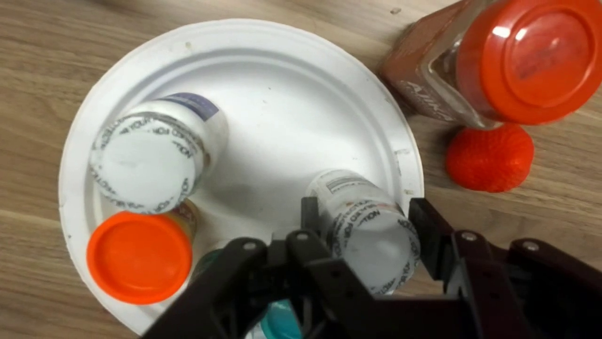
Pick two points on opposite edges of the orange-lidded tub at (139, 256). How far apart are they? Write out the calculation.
True size ≈ 5.1 cm
Edge pixels: (86, 255), (191, 262)
Apparent size = √((191 − 86)² + (262 − 255)²) = 105 px
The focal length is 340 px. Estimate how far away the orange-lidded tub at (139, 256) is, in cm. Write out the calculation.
Distance from the camera = focal length × true size ÷ apparent size = 340 × 5.1 ÷ 105 = 16.5 cm
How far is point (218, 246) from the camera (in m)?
0.234
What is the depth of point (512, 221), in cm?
24.3
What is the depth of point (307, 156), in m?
0.221
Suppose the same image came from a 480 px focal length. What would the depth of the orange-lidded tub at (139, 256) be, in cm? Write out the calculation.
Distance from the camera = focal length × true size ÷ apparent size = 480 × 5.1 ÷ 105 = 23.3 cm
